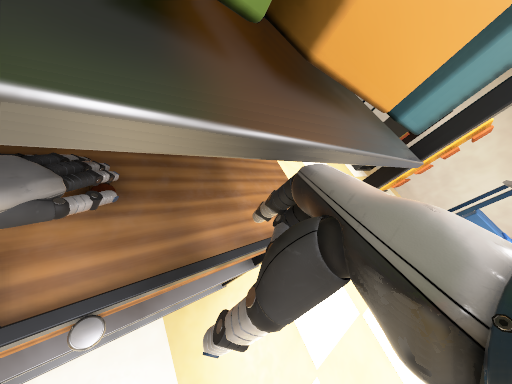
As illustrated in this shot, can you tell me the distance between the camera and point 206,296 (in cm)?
122.5

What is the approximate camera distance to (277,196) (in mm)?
207

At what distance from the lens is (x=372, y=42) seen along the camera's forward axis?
17.7 centimetres

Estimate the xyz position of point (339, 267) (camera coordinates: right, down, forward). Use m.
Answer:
(0.040, 0.036, 0.092)

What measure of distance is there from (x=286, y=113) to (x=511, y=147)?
6220mm

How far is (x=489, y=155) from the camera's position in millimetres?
3993

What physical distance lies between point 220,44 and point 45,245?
1.307ft

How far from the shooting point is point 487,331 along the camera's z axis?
5.0cm

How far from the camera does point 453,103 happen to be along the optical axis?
1.378 ft

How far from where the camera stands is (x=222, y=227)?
1.658ft

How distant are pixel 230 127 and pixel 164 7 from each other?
0.126 metres

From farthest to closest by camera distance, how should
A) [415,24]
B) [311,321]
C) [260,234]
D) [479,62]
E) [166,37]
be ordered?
[311,321], [260,234], [479,62], [415,24], [166,37]

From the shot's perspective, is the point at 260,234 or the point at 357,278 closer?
the point at 357,278

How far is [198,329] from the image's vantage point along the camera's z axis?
110.3cm

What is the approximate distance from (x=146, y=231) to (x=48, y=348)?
47.6 centimetres

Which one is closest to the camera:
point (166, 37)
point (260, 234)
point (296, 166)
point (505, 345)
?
point (505, 345)

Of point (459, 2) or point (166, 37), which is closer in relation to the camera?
point (166, 37)

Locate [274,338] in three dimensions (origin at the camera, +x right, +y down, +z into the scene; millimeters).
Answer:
(124, 982, 1296)

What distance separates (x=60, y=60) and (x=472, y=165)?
6.297 m

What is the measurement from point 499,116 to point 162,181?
6296mm

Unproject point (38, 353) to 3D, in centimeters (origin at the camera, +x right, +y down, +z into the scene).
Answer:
(-56.1, 41.7, 49.9)

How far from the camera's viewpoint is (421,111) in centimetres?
37.6

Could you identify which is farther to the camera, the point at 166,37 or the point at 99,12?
the point at 166,37
